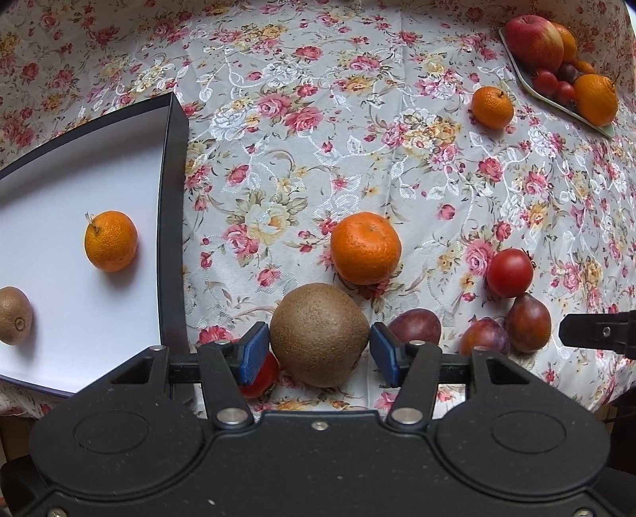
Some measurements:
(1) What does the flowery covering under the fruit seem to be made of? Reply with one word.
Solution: Fabric
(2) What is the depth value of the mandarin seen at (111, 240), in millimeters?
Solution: Around 161 mm
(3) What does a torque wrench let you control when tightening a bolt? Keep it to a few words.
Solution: How much turning force is applied
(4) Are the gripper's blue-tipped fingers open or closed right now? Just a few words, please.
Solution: Open, partly apart
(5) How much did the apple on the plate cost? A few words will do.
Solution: Can't tell from the photo
